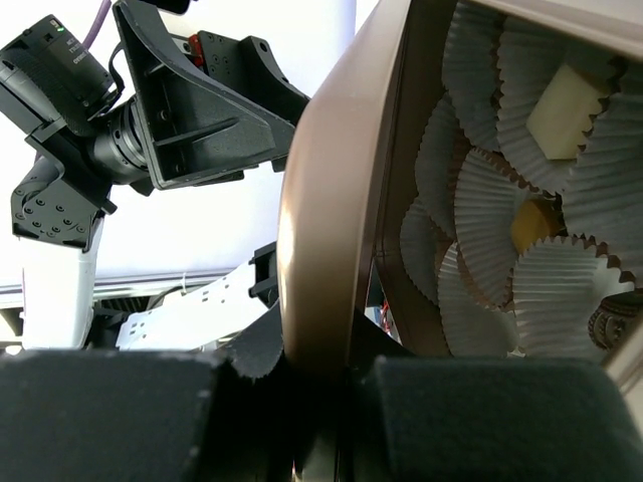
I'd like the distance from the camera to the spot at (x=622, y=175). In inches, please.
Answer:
4.4
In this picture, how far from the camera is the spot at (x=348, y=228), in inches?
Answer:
2.5
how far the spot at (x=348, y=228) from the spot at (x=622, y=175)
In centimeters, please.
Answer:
9.7
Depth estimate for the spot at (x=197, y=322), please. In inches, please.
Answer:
17.0
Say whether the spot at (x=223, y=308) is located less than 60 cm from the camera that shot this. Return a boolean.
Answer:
true
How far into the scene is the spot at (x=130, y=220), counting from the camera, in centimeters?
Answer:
72.9
